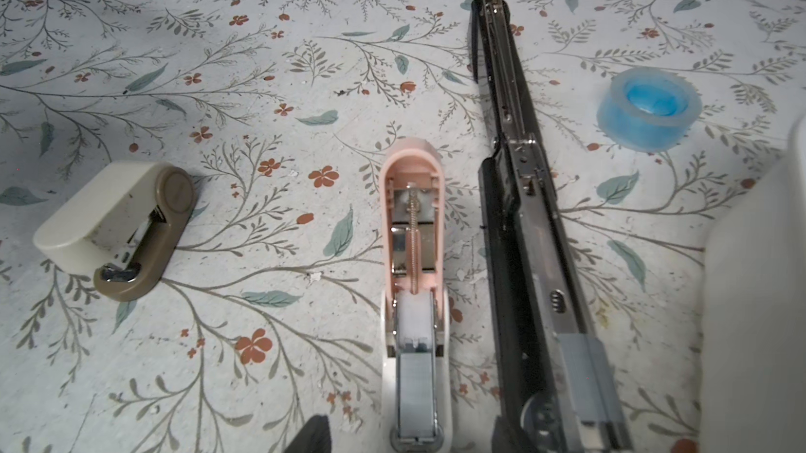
- Should a centred tool travel towards or away from the right side of the frame to grab the beige stapler near <109, 237>?
- away from
- If this photo were rotated a quarter turn clockwise, would the small pink stapler near <414, 304> end up above or below the beige stapler near <109, 237>?
- below
